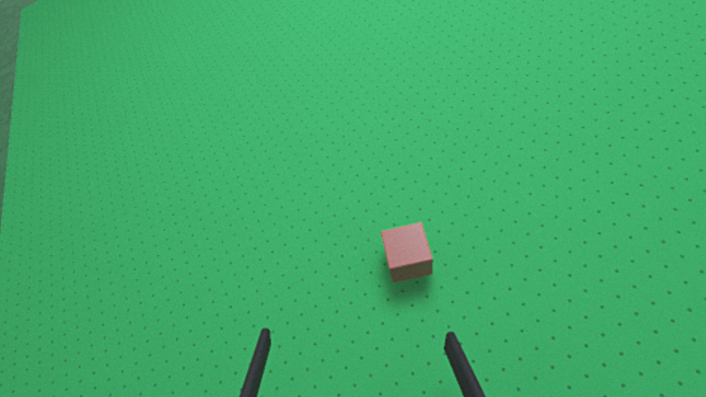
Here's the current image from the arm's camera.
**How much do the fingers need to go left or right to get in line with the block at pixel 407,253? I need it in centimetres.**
That's 2.7 cm right.

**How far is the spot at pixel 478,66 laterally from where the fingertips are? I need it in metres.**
Estimate: 0.098 m right.

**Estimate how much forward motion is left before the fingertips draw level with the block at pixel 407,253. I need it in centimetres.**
Around 3.9 cm to go.

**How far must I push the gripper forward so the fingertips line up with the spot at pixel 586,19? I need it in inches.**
Around 6.8 in to go.

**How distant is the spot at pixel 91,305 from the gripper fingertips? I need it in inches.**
It measures 7.9 in.

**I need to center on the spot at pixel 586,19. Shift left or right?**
Hmm, right.

